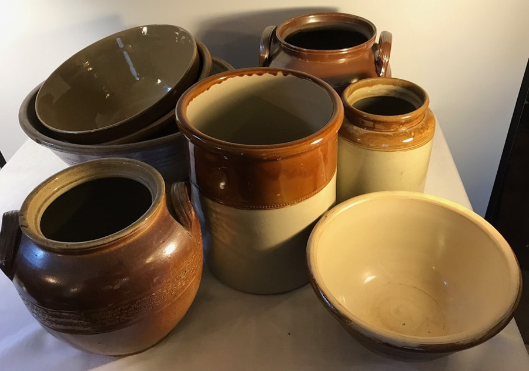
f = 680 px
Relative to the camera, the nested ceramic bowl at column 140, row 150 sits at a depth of 110.7 centimeters.
